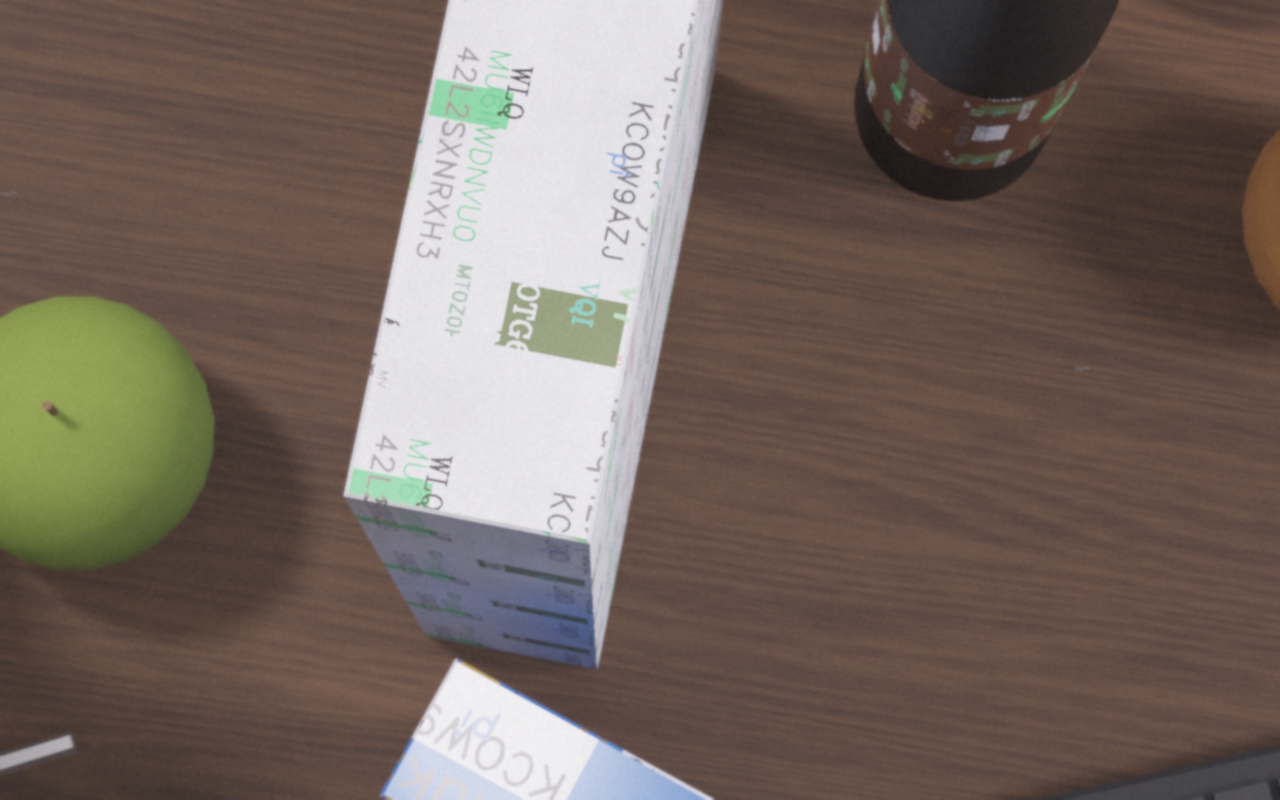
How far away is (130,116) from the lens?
95.6 cm

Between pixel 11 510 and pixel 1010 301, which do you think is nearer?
pixel 11 510

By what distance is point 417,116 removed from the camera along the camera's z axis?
37.68 inches

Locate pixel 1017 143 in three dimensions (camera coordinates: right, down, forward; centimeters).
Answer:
(10.6, -7.2, 89.4)

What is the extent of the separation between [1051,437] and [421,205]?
33.6cm

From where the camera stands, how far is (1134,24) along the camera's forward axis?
96.4cm

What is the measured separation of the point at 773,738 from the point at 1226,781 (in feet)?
0.429

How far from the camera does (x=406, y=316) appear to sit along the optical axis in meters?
0.650

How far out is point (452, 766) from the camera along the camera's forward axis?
0.736 m

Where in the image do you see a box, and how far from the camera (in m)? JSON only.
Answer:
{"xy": [530, 313], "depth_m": 0.651}

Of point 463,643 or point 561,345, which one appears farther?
point 463,643

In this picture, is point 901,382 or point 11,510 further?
point 901,382

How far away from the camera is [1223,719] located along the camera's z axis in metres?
0.928

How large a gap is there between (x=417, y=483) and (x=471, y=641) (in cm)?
27.9

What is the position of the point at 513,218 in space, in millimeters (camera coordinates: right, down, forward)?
(-26, -37, 654)

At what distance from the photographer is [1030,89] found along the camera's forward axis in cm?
83.3

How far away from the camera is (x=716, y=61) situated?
96.1cm

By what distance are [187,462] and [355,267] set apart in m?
0.094
